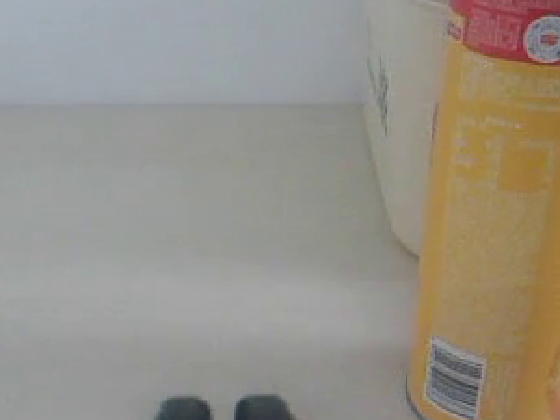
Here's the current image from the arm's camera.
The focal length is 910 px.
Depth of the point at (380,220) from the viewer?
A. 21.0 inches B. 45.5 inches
A.
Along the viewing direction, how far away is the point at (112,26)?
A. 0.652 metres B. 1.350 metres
A.
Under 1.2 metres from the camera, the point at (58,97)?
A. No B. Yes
B.
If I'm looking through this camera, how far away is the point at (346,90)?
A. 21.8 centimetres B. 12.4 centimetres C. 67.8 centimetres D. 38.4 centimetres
C.
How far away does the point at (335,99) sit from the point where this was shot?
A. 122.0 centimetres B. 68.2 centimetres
B.
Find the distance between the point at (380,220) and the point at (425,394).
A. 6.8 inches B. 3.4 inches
A.
